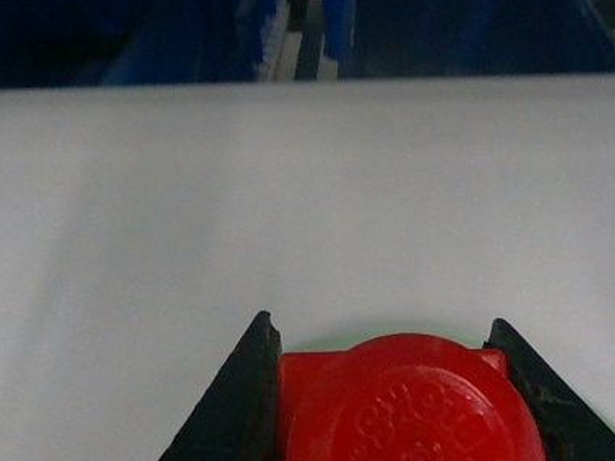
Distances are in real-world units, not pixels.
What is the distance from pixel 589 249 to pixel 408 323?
0.09 m

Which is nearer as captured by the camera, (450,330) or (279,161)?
(450,330)

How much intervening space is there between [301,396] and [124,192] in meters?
0.28

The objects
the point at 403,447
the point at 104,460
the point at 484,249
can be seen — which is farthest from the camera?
the point at 484,249

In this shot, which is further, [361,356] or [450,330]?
[450,330]

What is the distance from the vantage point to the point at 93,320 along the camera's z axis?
0.30 metres

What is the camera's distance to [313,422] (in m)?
0.07

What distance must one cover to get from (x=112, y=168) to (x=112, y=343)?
0.11 meters

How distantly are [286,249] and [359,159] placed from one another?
67 mm

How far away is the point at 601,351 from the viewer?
267 mm

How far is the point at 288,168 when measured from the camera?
34.4 centimetres

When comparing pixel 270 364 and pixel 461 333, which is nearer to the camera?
pixel 270 364

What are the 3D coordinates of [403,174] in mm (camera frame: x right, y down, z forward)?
(49, -29, 335)

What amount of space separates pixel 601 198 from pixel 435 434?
11.02 inches

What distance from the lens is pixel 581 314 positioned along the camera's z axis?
27.8cm

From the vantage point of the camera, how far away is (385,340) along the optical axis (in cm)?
8.1

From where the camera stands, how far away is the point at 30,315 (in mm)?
301

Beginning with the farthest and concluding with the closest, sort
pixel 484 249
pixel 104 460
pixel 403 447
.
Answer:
1. pixel 484 249
2. pixel 104 460
3. pixel 403 447

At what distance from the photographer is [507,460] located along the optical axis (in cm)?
6.8

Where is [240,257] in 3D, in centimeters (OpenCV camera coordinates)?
(-3.2, 1.2, 31.2)

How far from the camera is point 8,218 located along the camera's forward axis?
0.34 metres

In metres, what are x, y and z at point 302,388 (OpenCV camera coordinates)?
(-0.001, 0.019, 0.081)

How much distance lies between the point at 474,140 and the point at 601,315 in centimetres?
11.4
